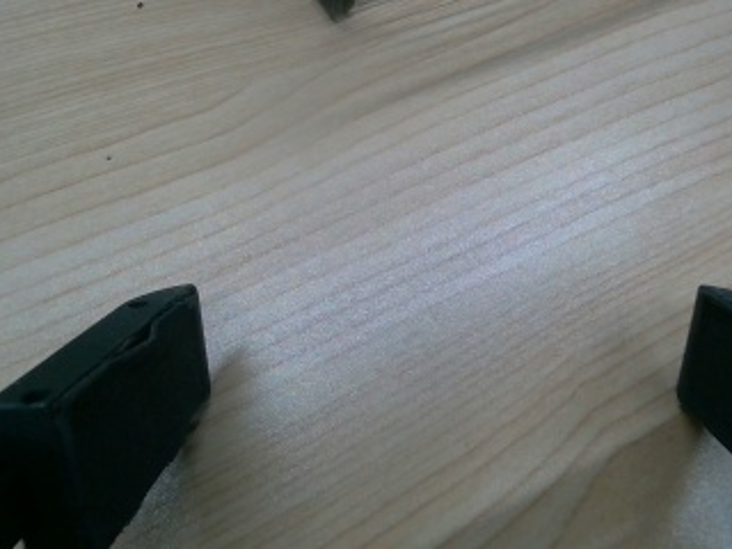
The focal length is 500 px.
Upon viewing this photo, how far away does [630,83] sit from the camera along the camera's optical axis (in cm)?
13.1

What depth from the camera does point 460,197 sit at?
0.12 meters

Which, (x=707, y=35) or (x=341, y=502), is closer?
(x=341, y=502)

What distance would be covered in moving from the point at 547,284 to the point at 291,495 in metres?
0.07

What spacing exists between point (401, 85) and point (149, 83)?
0.07 metres

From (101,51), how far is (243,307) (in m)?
0.10

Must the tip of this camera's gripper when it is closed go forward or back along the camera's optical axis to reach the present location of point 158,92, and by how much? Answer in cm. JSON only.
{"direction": "forward", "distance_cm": 2.4}

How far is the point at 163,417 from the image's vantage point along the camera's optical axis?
0.251 feet

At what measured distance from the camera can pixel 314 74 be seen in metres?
0.14

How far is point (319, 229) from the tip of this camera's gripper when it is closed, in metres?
0.03

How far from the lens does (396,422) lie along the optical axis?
0.10m

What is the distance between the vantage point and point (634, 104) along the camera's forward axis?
12.7cm

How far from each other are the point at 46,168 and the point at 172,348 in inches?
3.11

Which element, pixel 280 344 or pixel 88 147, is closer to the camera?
pixel 280 344

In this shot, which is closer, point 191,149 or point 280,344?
point 280,344

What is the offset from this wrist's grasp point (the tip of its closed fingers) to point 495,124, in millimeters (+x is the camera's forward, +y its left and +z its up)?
(14, -18, 46)

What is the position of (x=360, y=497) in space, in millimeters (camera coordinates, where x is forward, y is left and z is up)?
(89, 1, -40)

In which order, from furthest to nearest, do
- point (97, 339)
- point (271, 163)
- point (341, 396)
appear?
1. point (271, 163)
2. point (341, 396)
3. point (97, 339)

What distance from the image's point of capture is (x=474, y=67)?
5.35 inches

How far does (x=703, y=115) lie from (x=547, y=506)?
10.7 cm

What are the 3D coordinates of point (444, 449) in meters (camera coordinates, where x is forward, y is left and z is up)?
(0.092, -0.015, -0.033)

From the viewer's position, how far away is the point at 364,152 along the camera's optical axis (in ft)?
0.41

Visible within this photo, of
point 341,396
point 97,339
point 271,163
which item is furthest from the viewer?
point 271,163

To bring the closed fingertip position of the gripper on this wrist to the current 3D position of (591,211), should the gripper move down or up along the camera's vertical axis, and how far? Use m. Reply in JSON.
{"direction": "up", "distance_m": 0.022}

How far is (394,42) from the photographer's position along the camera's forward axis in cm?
14.2

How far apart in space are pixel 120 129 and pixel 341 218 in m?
0.07

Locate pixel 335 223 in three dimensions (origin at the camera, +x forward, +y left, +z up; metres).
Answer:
(0.115, 0.007, 0.012)
